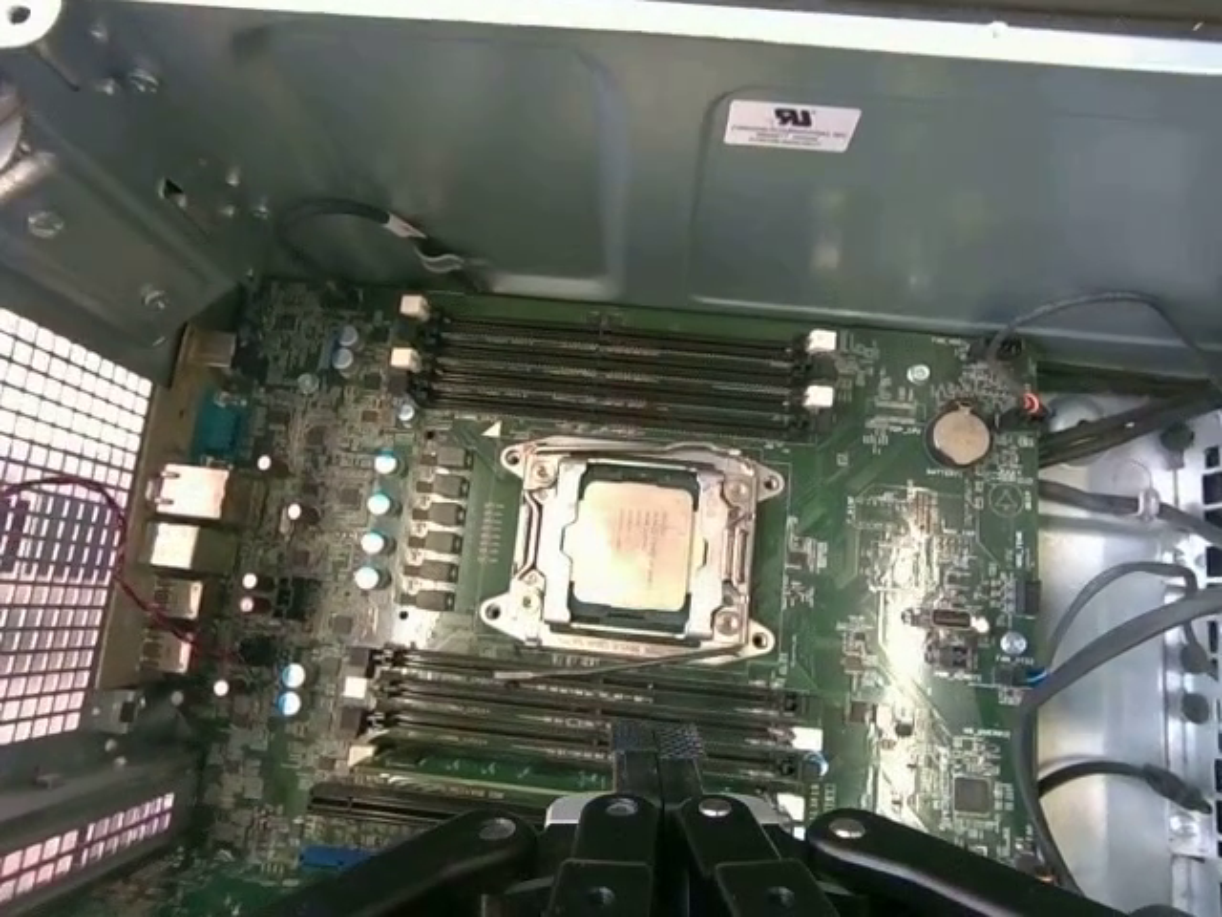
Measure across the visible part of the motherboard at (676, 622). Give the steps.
Physical size ≈ 30.3 cm
Opposite edges: (160, 595), (1029, 641)
Size in pixels = √((1029 − 160)² + (641 − 595)²) = 870 px
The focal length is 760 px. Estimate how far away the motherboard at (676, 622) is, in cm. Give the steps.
Distance from the camera = focal length × physical size / size in pixels = 760 × 30.3 / 870 = 26.5 cm
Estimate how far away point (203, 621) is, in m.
0.26
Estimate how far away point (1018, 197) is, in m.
0.20
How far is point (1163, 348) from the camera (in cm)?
27.7
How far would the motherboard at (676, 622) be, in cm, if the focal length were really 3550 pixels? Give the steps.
Distance from the camera = focal length × physical size / size in pixels = 3550 × 30.3 / 870 = 123.6 cm
